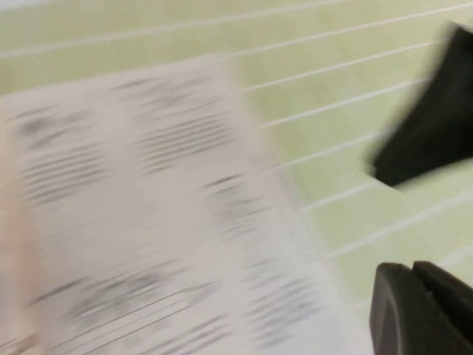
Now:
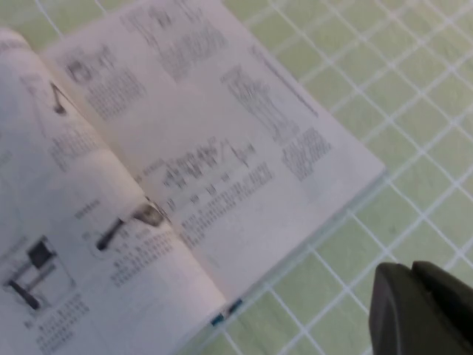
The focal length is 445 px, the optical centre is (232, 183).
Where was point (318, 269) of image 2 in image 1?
out of view
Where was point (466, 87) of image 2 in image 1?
out of view
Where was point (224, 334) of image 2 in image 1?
out of view
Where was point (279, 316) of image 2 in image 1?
out of view
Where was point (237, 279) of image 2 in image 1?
out of view
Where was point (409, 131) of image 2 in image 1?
hidden
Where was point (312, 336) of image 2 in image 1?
out of view
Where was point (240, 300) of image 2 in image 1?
out of view
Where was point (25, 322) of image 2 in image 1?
out of view
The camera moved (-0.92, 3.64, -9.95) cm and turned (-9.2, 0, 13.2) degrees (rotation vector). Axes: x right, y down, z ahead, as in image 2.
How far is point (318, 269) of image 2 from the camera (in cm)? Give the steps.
Match in image 1: out of view, so can't triangulate
Depth by eye ≈ 36.0 cm
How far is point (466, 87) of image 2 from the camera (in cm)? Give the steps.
Match in image 1: out of view, so can't triangulate
Depth by eye ≈ 46.0 cm
